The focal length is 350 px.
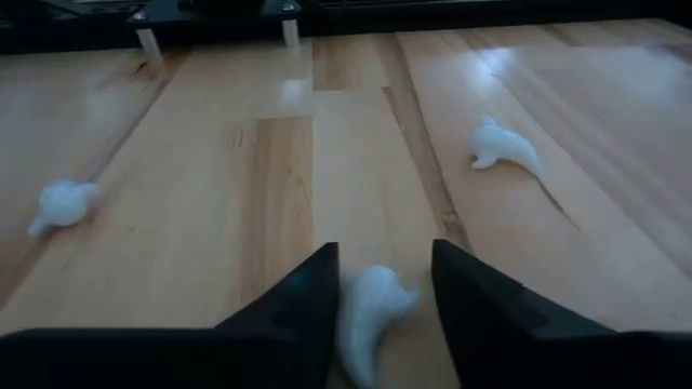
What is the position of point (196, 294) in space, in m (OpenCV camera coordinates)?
(-0.045, 0.029, 0.104)

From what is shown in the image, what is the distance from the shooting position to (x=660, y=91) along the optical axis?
184 millimetres

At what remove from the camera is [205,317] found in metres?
0.10

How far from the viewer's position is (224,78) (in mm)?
217

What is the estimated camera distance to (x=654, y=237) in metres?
0.11

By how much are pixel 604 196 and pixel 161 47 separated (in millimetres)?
291

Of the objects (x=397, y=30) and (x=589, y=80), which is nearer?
(x=589, y=80)

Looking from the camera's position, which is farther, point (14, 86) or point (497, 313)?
point (14, 86)

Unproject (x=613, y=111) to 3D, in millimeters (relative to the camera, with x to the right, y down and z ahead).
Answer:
(130, -41, 171)

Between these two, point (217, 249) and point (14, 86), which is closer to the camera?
point (217, 249)

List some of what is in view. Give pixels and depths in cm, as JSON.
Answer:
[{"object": "wooden worktop", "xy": [258, 195], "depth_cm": 13.6}, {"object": "small white ghost-shaped trinket", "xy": [370, 308], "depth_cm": 9.2}]

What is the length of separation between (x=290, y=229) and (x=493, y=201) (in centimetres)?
7.4

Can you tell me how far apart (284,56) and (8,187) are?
16.3 cm

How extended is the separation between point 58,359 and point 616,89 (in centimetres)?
24.2

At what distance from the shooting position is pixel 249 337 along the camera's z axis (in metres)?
0.04

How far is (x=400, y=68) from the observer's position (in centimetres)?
21.6

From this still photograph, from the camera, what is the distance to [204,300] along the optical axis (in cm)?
10.3

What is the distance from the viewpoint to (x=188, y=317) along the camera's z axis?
0.325ft
